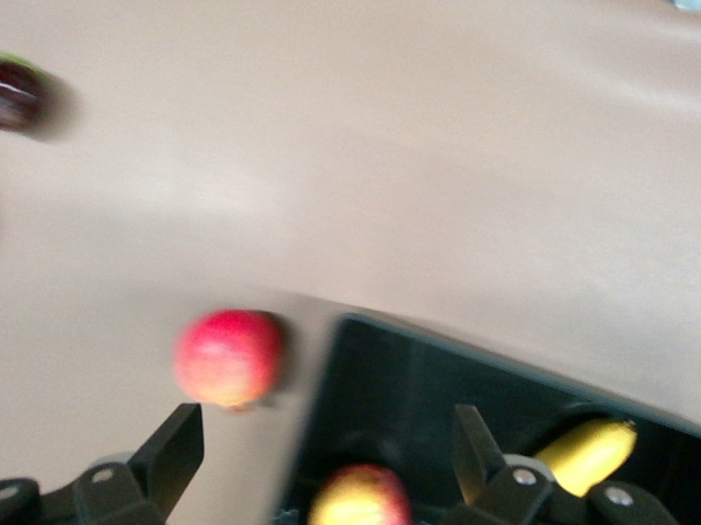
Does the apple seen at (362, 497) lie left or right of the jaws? right
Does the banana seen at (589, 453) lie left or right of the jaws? right
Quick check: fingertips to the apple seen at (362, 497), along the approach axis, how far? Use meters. ~0.15 m
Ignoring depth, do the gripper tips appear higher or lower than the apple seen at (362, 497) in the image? higher
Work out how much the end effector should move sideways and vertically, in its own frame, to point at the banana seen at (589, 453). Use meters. right by 0.19 m, down by 0.10 m
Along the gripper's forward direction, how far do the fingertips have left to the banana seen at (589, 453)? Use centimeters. ~16 cm
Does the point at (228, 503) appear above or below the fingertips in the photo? below
